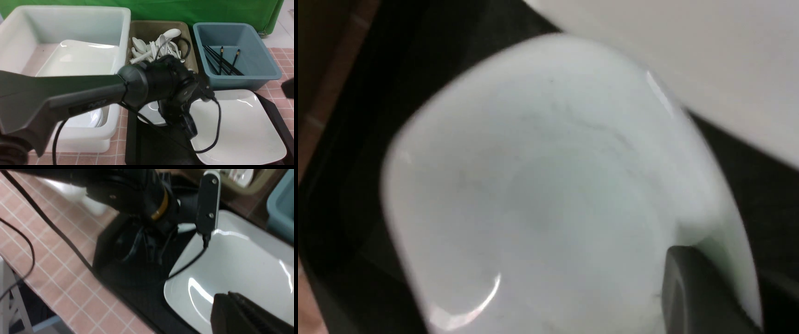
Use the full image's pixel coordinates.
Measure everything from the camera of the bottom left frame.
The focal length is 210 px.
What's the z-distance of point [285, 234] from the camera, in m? 0.399 m
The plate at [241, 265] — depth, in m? 0.434 m
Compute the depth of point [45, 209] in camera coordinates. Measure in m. 0.501 m
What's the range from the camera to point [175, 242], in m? 0.458 m
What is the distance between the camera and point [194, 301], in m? 0.420 m
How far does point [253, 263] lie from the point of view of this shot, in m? 0.433 m
